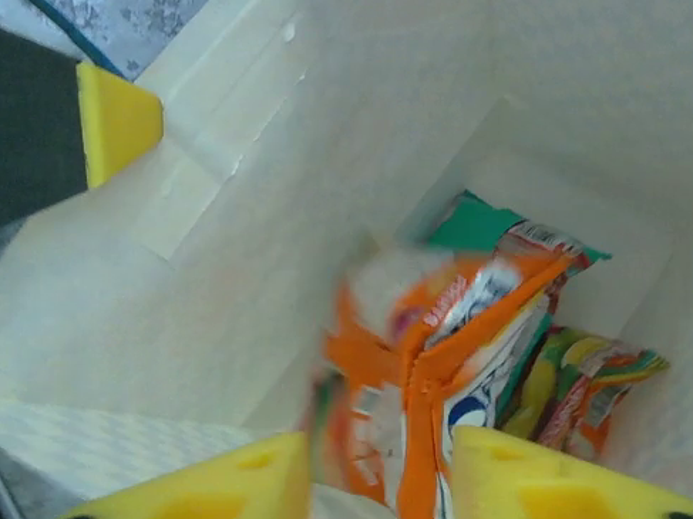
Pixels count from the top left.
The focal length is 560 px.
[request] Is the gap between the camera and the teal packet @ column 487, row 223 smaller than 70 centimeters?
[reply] Yes.
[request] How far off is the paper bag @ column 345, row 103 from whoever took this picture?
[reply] 25.8 centimeters.
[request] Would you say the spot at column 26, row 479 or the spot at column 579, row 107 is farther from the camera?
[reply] The spot at column 26, row 479.
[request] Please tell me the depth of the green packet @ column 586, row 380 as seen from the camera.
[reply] 27.8 centimeters.
